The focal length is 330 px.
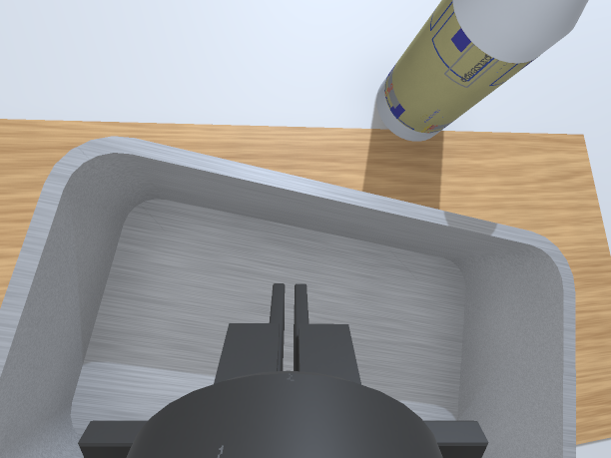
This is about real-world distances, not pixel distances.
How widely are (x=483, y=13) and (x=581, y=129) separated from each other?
228 mm

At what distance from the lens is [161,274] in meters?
0.21

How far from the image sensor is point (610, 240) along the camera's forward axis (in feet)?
0.96

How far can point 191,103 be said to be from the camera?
0.774 ft

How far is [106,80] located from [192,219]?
0.378 feet

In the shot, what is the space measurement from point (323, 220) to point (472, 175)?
0.15 metres

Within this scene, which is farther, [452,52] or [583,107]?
[583,107]

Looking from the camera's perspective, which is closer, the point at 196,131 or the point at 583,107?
the point at 196,131

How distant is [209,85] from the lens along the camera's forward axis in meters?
0.24

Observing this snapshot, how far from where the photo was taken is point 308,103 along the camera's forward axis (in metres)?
0.26

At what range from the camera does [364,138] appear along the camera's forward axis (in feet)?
0.85

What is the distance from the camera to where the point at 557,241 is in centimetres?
28.0

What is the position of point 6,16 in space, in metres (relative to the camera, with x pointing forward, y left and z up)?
(0.219, 0.202, 0.143)

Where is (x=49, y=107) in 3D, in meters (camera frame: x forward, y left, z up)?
(0.215, 0.169, 0.080)

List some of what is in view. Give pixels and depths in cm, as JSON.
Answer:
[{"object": "bin", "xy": [212, 257], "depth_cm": 21.5}, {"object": "bottle", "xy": [471, 54], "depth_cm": 17.7}]

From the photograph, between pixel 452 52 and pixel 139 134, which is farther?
pixel 139 134

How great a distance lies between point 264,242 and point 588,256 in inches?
10.82

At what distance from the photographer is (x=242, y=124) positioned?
241mm
